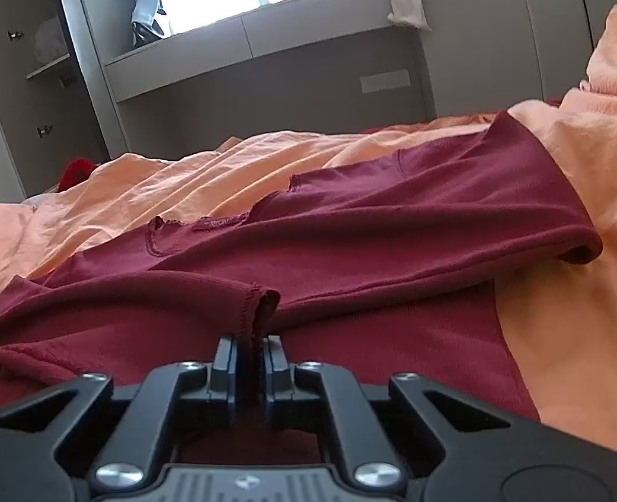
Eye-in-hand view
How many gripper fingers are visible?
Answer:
Two gripper fingers are visible.
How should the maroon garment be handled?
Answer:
Grip it gently by an edge and lift slowly so the fabric doesn't snag or stretch.
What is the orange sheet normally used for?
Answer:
It is normally used to cover a bed.
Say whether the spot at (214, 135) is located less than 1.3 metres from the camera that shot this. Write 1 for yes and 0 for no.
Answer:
0
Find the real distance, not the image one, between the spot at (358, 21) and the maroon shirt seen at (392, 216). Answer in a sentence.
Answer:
The direct distance between the spot at (358, 21) and the maroon shirt seen at (392, 216) works out to 1.63 metres.
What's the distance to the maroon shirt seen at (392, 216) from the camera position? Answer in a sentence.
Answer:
The camera is separated from the maroon shirt seen at (392, 216) by 0.22 metres.
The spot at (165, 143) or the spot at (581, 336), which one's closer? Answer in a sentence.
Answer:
In the depth comparison of the spot at (581, 336) and the spot at (165, 143), the closer one is the spot at (581, 336).
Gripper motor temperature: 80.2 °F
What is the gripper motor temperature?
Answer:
80.2 °F
